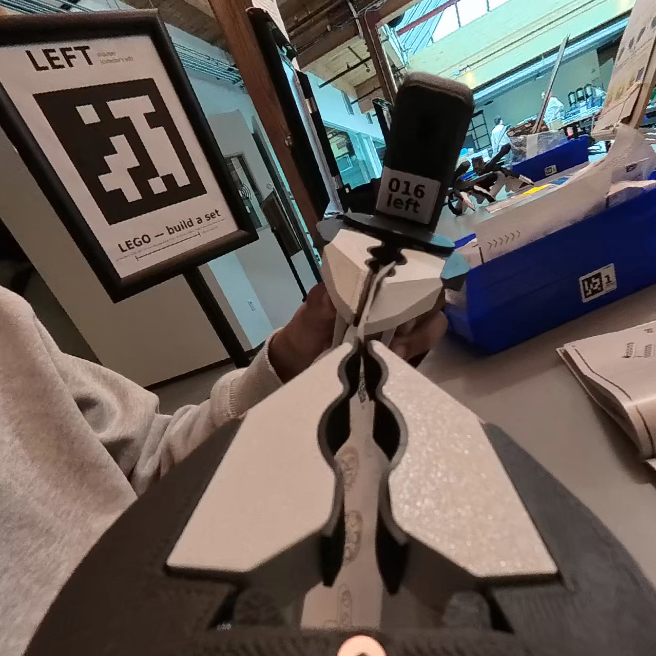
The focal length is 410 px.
Estimate depth: point (464, 269). About 9.0 in.
Does the camera see point (278, 289) at a greater distance than point (131, 20)? Yes.
need distance point (131, 20) to point (22, 605) About 26.2 in.
How much farther away does point (109, 8) sit than point (50, 521)? About 147.9 in.
how far point (178, 405) from point (50, 521) About 145.9 in.
Estimate the extra distance from the camera to point (178, 405) compared with point (22, 605). About 139.2 in.
